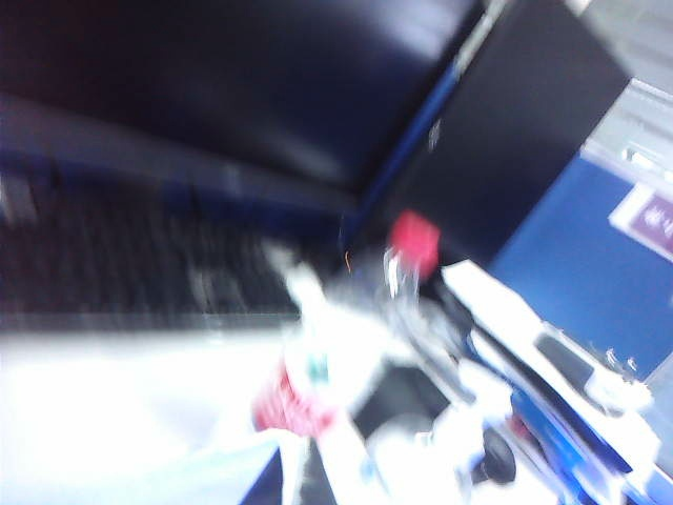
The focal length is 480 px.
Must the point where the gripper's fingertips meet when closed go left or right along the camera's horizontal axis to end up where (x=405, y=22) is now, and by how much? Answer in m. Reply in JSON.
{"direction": "right", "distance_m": 0.075}

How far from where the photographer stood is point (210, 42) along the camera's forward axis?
0.374m

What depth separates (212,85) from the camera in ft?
1.321

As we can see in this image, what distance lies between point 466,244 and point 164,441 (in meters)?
0.659

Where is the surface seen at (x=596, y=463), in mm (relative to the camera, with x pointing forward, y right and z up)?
(633, 332, -277)

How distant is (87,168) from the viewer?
0.516m

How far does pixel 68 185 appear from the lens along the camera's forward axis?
20.59 inches

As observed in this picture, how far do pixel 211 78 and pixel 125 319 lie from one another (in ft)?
0.691

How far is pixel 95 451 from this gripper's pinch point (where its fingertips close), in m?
0.275

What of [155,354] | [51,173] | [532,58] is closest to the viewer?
[155,354]

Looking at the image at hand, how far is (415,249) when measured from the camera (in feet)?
1.059

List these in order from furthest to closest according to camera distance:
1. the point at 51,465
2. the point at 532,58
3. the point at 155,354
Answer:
the point at 532,58 > the point at 155,354 > the point at 51,465

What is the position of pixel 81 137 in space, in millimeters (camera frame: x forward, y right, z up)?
(353, -194, 86)

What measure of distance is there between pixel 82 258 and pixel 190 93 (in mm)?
166

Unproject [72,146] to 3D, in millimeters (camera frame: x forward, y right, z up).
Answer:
(353, -201, 79)

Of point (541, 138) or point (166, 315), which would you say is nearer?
point (166, 315)

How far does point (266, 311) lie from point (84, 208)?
0.228m

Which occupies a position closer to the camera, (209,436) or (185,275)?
(209,436)

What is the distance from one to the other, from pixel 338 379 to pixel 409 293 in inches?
3.10

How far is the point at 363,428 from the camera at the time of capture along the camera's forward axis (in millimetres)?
504

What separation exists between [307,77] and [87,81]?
21.0cm

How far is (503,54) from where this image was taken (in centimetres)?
64.6

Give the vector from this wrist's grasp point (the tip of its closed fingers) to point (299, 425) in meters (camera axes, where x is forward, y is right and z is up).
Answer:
(0.245, -0.024, -0.084)

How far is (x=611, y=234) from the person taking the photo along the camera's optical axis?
869mm

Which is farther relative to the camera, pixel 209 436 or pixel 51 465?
pixel 209 436

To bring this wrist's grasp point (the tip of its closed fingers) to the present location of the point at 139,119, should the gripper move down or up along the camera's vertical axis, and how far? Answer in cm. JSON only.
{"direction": "up", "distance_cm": 14.4}

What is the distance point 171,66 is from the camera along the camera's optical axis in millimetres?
365
